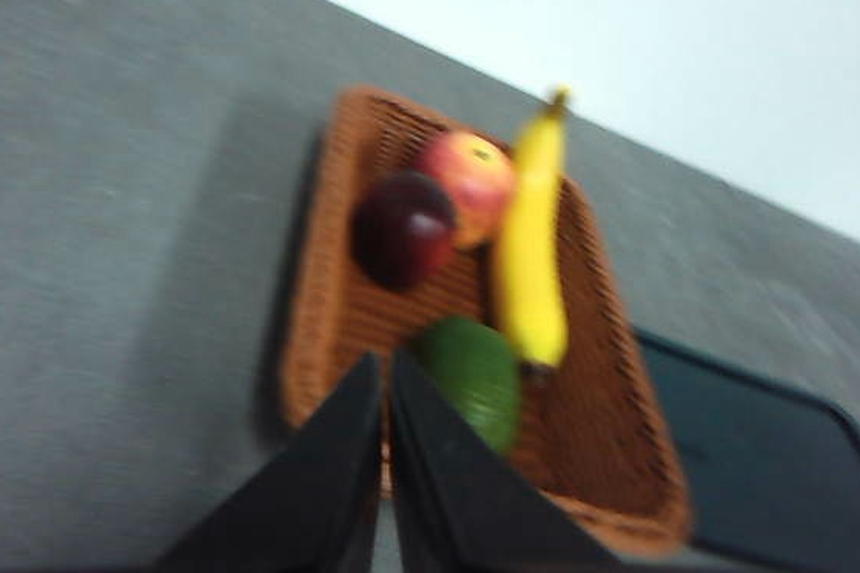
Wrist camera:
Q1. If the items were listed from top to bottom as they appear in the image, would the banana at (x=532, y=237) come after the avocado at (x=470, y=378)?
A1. no

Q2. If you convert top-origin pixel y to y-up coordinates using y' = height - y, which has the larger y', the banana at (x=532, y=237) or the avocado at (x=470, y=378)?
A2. the banana

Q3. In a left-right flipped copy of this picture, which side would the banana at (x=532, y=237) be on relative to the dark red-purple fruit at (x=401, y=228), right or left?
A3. left

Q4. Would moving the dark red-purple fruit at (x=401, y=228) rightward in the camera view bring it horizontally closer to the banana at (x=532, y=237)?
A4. yes

